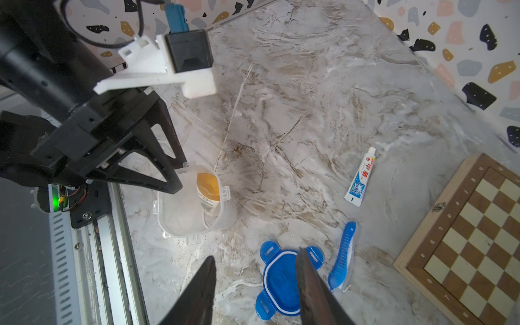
1. Check whether the white tube @ (361,177) lies right of the TCP.
(A) No
(B) Yes
(B)
2. Check whether the wooden chessboard @ (464,239) lies right of the TCP.
(A) No
(B) Yes
(B)
3. Check whether the blue toothbrush @ (343,253) lies right of the TCP.
(A) Yes
(B) No
(A)
4. Check whether the blue four-tab lid @ (281,281) lies right of the TCP.
(A) No
(B) Yes
(B)
5. What's the remaining forward stroke to the white tube @ (361,177)?
(A) 0.049m
(B) 0.476m
(C) 0.223m
(D) 0.104m
(C)
